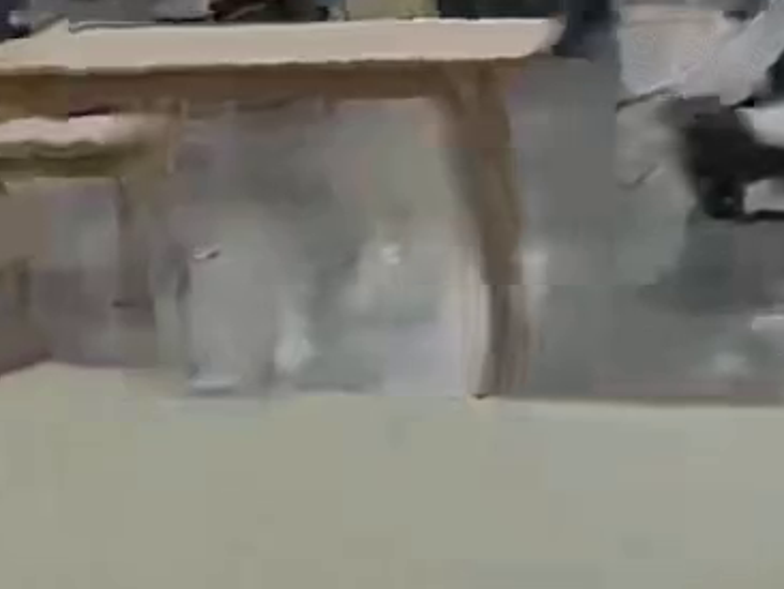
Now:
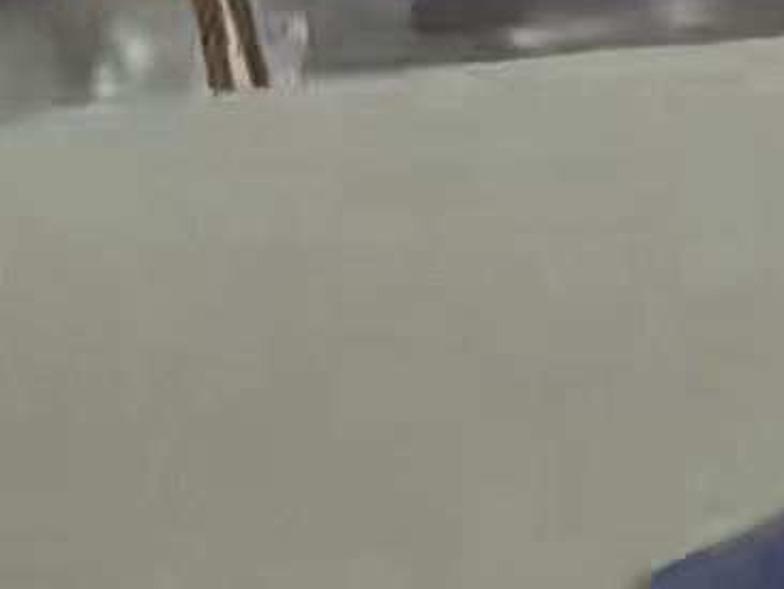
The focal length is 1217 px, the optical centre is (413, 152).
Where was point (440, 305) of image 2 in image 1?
out of view
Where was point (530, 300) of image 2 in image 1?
out of view
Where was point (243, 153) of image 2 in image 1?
[560, 461]
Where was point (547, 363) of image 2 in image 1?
out of view
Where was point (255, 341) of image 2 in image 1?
out of view
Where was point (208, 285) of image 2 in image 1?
out of view
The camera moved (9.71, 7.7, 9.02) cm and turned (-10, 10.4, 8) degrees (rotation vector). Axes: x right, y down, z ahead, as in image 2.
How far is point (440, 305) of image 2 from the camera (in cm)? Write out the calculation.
Same point in image 1: out of view, so can't triangulate
Depth by eye ~ 69.2 cm
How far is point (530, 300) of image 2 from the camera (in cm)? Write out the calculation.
Same point in image 1: out of view, so can't triangulate
Depth by eye ~ 68.6 cm
